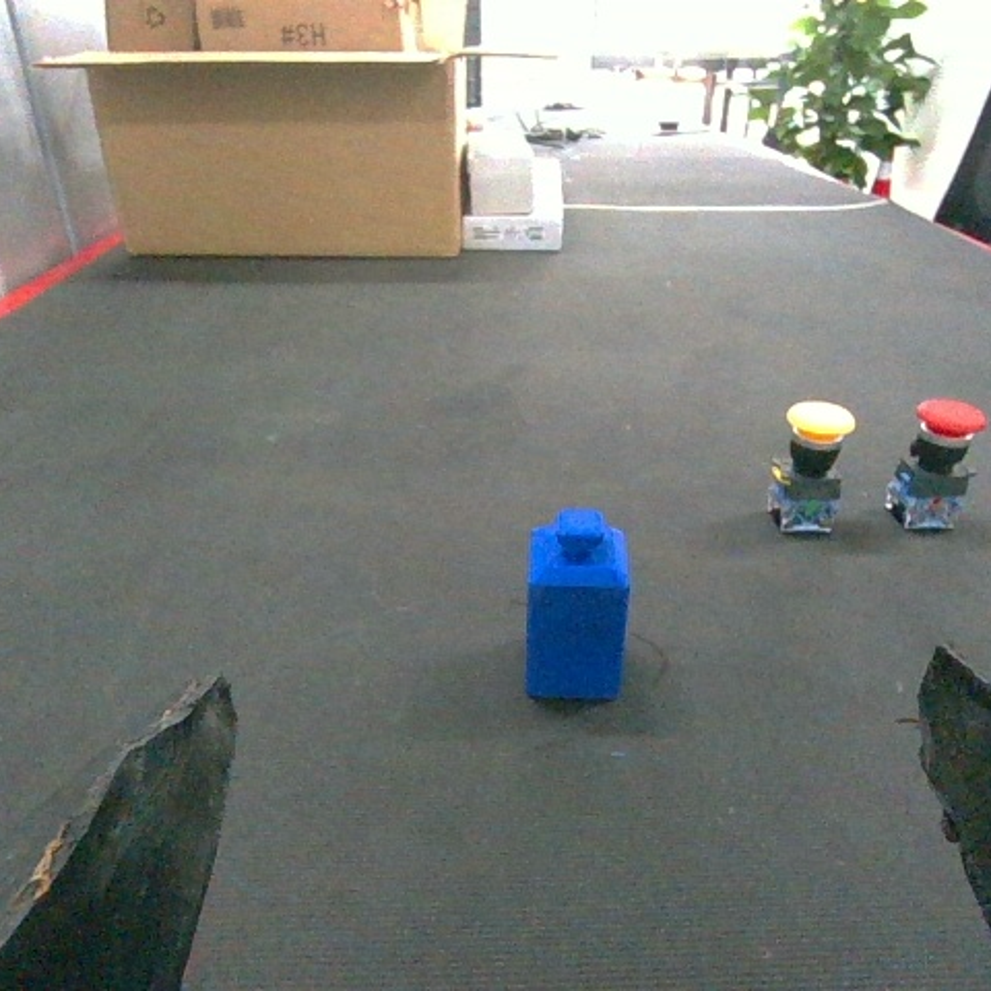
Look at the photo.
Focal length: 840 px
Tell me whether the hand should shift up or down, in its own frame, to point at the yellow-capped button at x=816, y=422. down
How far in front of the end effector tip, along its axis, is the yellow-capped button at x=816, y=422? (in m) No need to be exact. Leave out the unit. 0.38
